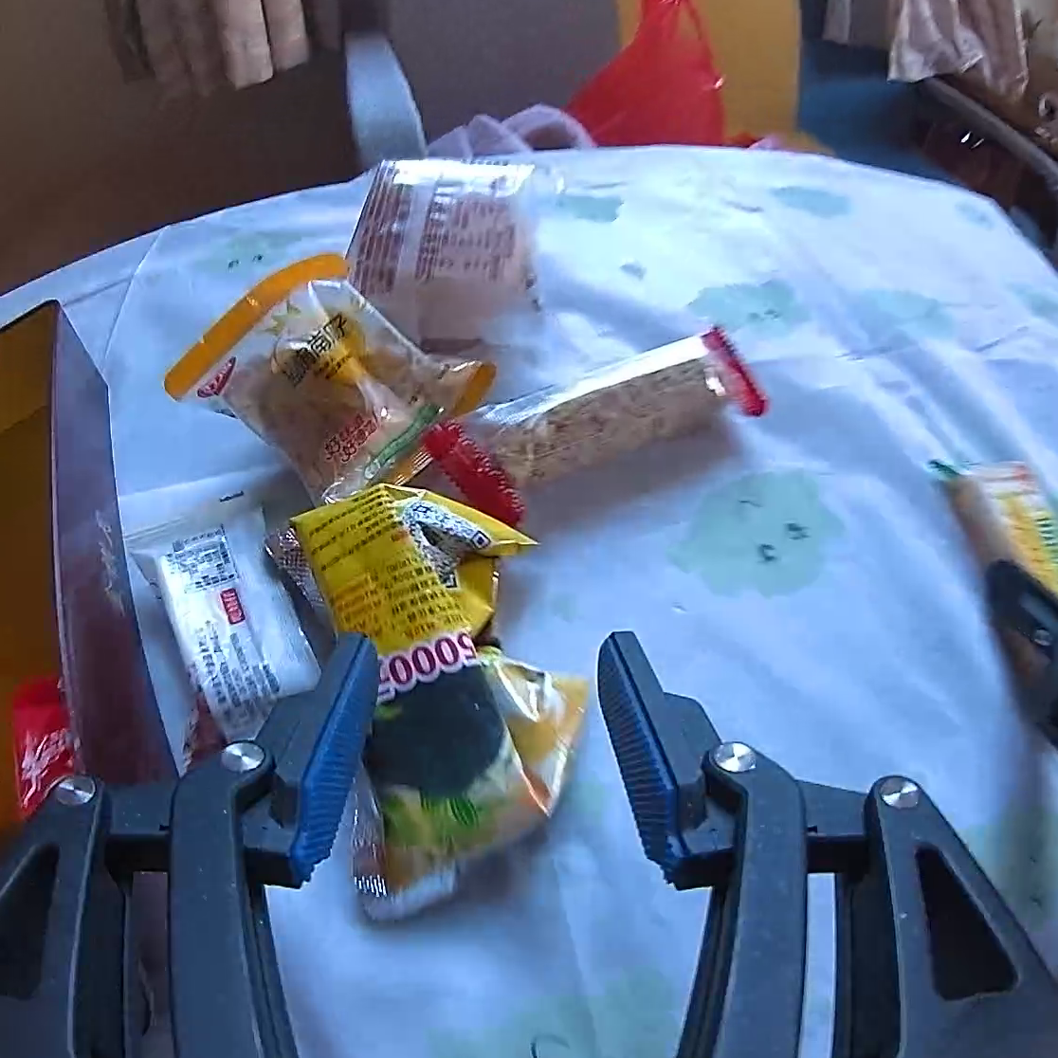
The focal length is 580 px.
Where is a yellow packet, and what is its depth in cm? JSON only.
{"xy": [403, 568], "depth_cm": 14.5}
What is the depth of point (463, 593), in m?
0.14
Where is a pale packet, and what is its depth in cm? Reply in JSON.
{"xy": [442, 245], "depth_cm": 20.2}
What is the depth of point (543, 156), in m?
0.34
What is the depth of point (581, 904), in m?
0.12
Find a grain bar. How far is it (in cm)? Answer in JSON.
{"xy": [613, 406], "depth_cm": 17.5}
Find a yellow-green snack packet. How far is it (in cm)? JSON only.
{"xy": [470, 757], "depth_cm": 12.0}
